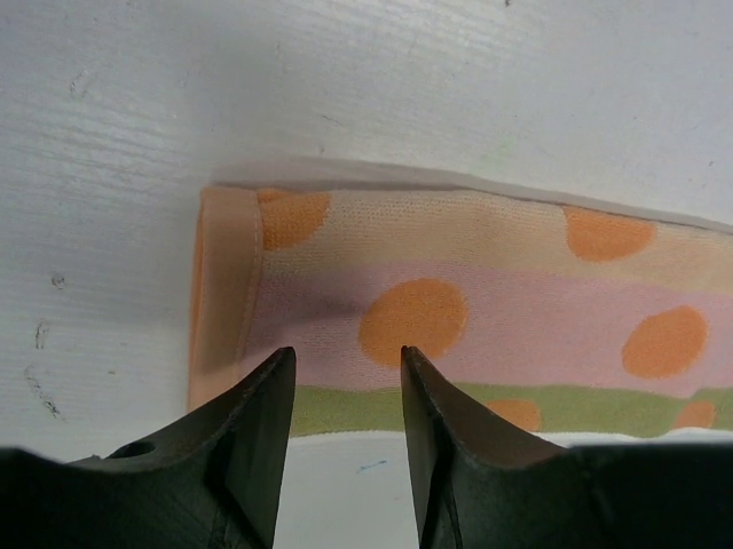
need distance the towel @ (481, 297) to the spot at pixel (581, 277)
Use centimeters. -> About 4.6 centimeters apart.
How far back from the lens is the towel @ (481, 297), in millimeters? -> Roughly 183 millimeters from the viewpoint.
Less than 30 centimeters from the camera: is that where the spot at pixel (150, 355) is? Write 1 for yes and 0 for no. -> 1
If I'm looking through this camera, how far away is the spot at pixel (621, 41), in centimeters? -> Looks like 14.8 centimeters.
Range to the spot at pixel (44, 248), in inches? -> The depth is 5.3 inches.
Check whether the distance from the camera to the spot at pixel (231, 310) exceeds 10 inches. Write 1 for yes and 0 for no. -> 0
